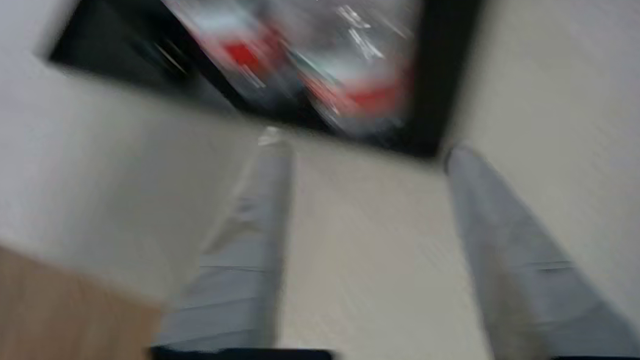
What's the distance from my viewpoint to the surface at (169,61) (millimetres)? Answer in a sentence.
The z-distance from the camera to the surface at (169,61) is 341 mm.
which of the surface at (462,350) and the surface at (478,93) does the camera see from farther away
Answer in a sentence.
Comparing the surface at (462,350) with the surface at (478,93), the object at greater depth is the surface at (478,93).
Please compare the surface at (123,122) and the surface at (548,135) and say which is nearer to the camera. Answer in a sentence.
Of the surface at (123,122) and the surface at (548,135), nearest the camera position is the surface at (548,135).
